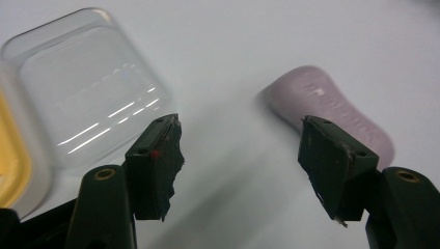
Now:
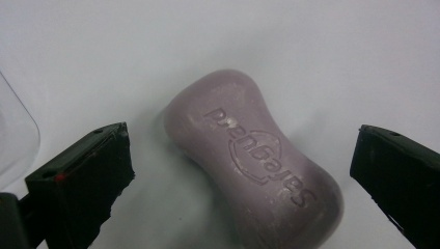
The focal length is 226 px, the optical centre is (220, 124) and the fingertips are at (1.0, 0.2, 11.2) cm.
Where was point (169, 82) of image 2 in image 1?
[262, 75]
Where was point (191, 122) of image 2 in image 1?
[294, 91]
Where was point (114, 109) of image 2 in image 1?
[227, 89]
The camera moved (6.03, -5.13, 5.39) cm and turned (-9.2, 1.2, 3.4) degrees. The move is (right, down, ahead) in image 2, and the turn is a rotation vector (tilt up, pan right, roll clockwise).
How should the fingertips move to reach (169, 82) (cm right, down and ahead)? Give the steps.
Same point in image 1: (262, 75)
Lens distortion: small
With the camera's turn undone = (262, 75) rotated by (9.2, -1.2, -3.4) degrees = (255, 33)
Parallax in x = 255 − 169 = 86 px
Pixels from centre = 255 − 220 = 35 px
Depth = (focal length × move right − pixels from centre × move ahead) / parallax = (226 × 6.03 − 35 × 5.39) / 86 = (1362.78 − 188.65) / 86 = 1174.13 / 86 = 13.7 cm
Right of the camera = (x − centre x) × depth / focal length = (169 − 220) × 13.7 / 226 = -3.1 cm
Down from the camera = (y − centre y) × depth / focal length = (82 − 124) × 13.7 / 226 = -2.5 cm
Offset = (right, down, depth) − fingertips = (-3.1, -2.5, 13.7) − (1.0, 0.2, 11.2) = (-4.1, -2.7, 2.5) cm
Would closing now pinch that exact spot? no
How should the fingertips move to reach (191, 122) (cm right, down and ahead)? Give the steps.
Same point in image 1: (294, 91)
Lens distortion: small
With the camera's turn undone = (294, 91) rotated by (9.2, -1.2, -3.4) degrees = (288, 49)
Parallax in x = 288 − 191 = 97 px
Pixels from centre = 288 − 220 = 68 px
Depth = (focal length × move right − pixels from centre × move ahead) / parallax = (226 × 6.03 − 68 × 5.39) / 97 = (1362.78 − 366.52) / 97 = 996.26 / 97 = 10.3 cm
Right of the camera = (x − centre x) × depth / focal length = (191 − 220) × 10.3 / 226 = -1.3 cm
Down from the camera = (y − centre y) × depth / focal length = (122 − 124) × 10.3 / 226 = -0.1 cm
Offset = (right, down, depth) − fingertips = (-1.3, -0.1, 10.3) − (1.0, 0.2, 11.2) = (-2.3, -0.3, -0.9) cm
Would closing now pinch that exact spot? maybe
